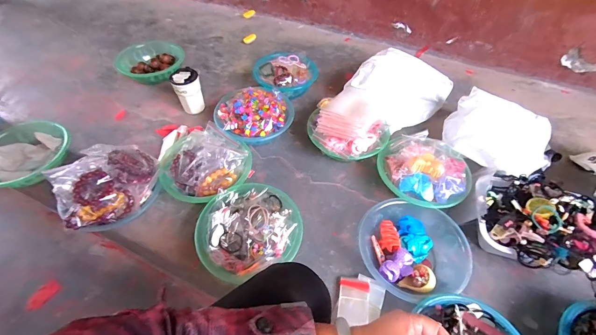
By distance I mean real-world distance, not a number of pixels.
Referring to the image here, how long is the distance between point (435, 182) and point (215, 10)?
4.262 feet

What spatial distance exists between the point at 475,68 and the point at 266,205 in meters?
1.092

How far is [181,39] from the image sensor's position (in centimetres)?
145.0

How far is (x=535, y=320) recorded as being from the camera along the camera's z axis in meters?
0.627

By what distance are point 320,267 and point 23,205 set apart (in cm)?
120.1

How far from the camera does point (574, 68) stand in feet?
3.582

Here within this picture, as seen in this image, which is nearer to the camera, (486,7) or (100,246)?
(100,246)

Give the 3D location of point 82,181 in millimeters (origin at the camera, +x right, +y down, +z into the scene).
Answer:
(-508, 33, 692)

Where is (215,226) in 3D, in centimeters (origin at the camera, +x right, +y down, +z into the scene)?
(-18.9, 13.4, 67.2)

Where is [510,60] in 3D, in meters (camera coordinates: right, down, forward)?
(0.823, -0.415, 1.134)

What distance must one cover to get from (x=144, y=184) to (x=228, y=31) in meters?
0.876

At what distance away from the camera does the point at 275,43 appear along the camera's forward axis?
135.8cm

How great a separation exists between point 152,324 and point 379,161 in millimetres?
660

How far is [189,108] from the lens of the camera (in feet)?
3.185

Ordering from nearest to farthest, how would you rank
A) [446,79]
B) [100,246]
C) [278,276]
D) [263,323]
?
[263,323] < [278,276] < [100,246] < [446,79]

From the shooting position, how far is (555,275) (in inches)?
25.96

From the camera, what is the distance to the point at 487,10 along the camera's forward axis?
3.481 feet

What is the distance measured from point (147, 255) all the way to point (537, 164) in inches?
43.25

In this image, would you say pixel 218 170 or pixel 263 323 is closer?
pixel 263 323

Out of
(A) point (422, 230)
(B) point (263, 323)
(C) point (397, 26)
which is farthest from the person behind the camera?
(C) point (397, 26)

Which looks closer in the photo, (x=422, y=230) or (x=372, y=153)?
(x=422, y=230)

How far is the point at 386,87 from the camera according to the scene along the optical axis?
983 millimetres

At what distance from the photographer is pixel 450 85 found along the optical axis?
104.8cm
